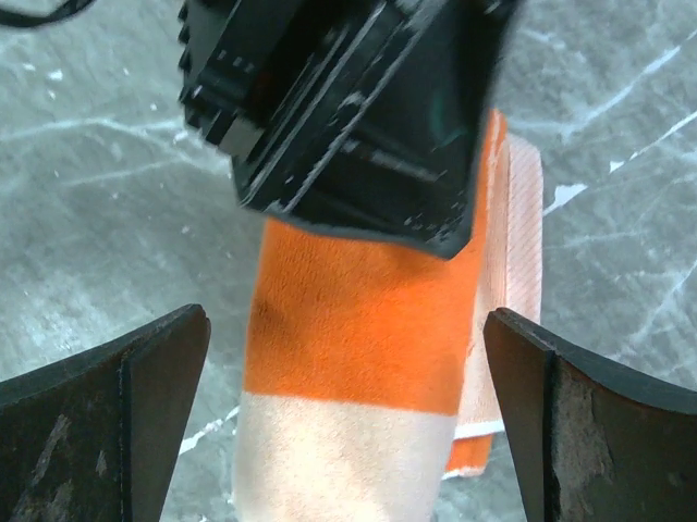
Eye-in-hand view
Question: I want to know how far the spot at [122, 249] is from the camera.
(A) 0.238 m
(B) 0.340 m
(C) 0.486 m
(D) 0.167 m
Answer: A

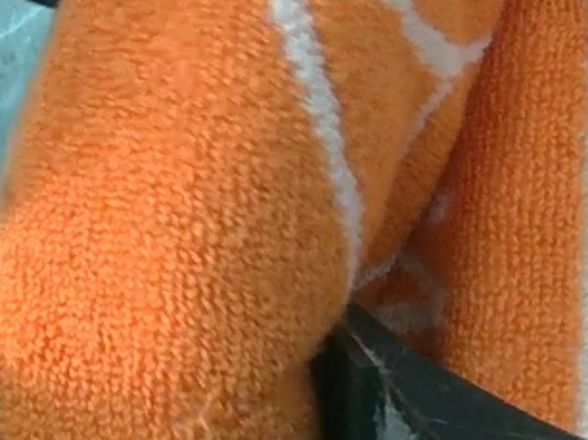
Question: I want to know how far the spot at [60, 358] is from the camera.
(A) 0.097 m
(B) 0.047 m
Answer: A

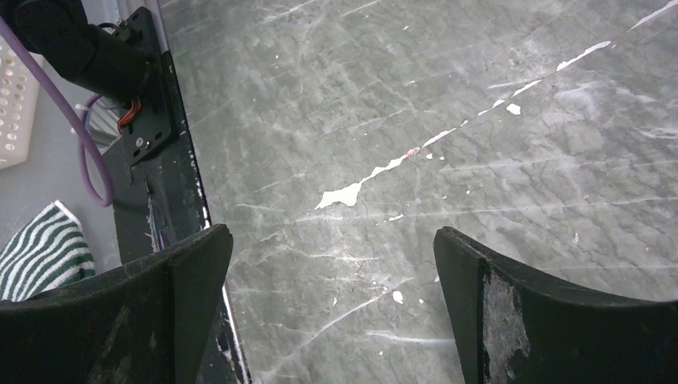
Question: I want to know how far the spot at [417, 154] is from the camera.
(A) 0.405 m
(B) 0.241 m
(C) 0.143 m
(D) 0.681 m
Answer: B

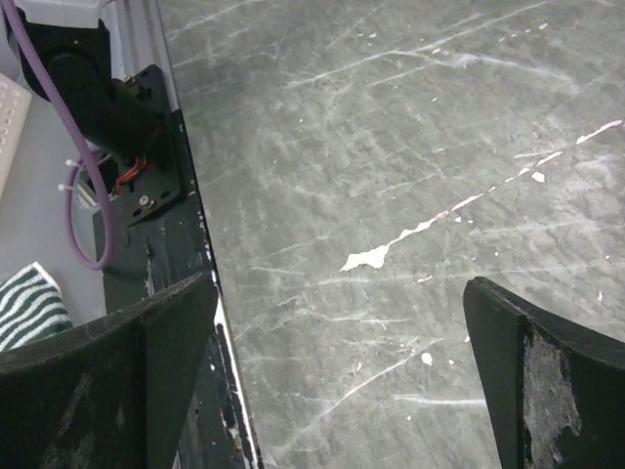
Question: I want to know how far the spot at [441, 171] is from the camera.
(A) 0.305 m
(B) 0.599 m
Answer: A

